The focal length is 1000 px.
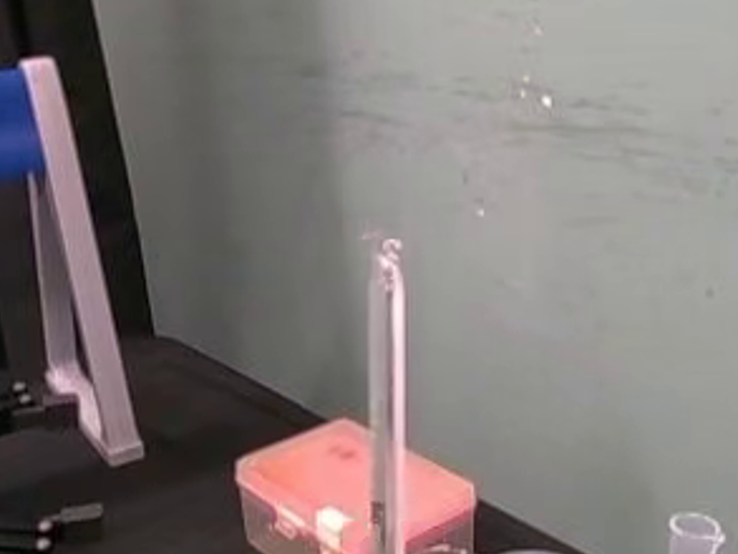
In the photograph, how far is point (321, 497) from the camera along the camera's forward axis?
536mm

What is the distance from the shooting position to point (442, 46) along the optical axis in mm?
937

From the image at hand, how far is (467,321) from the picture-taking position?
1.01 metres

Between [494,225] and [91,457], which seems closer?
[91,457]

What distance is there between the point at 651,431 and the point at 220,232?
0.71 metres

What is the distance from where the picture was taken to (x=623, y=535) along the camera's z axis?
90.9 centimetres

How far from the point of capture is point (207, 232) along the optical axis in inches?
55.17

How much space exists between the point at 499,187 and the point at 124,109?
0.79m

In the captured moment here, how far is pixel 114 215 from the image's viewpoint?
1043 millimetres

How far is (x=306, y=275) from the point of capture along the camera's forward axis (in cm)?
122.8

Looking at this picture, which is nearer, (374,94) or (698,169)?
(698,169)

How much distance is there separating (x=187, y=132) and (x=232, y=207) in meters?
0.14

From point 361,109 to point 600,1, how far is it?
333mm

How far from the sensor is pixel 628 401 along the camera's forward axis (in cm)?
86.5

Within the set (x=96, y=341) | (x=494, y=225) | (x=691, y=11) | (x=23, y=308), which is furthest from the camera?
(x=23, y=308)

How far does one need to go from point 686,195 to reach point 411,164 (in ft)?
1.05

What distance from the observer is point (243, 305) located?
4.508ft

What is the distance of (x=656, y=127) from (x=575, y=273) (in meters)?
0.16

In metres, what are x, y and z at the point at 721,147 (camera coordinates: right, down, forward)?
(0.255, -0.094, 0.735)

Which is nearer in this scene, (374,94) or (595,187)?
(595,187)

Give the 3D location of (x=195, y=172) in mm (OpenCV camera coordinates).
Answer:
(-244, -147, 1385)

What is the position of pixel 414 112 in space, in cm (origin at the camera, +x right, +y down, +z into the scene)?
(4.4, -16.3, 99.2)

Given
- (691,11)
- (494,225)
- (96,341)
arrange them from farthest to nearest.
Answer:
(494,225) > (691,11) > (96,341)
